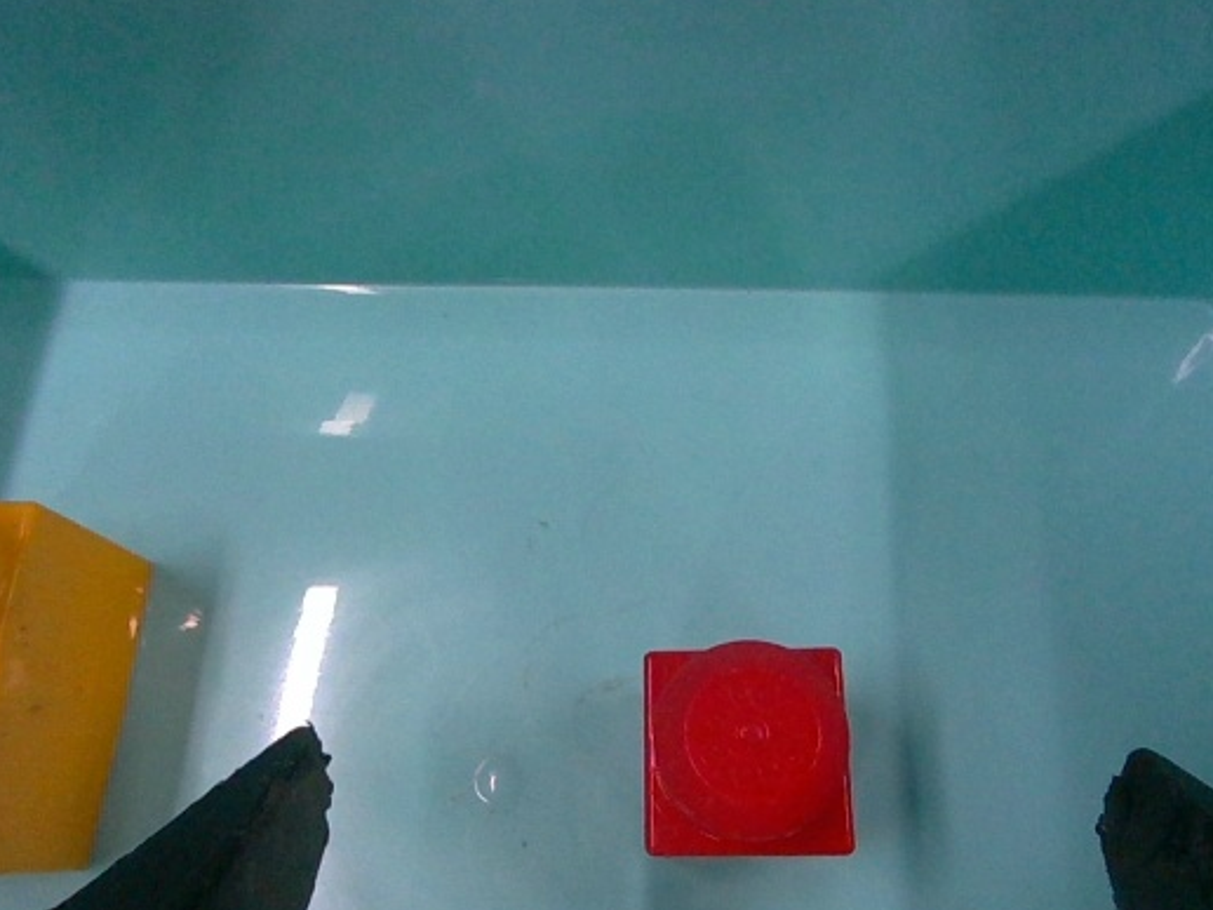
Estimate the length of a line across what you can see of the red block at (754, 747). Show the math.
Real span ≈ 2.8 cm
Edges: (648, 750), (848, 746)
Apparent span = √((848 - 648)² + (750 - 746)²) = 200 px
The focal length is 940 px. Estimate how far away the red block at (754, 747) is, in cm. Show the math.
Distance from the camera = focal length · real span / apparent span = 940 · 2.8 / 200 = 13.2 cm
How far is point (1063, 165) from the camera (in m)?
0.173
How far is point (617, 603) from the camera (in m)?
0.198
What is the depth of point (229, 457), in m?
0.216
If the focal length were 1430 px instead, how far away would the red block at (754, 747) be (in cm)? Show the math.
Distance from the camera = focal length · real span / apparent span = 1430 · 2.8 / 200 = 20.0 cm
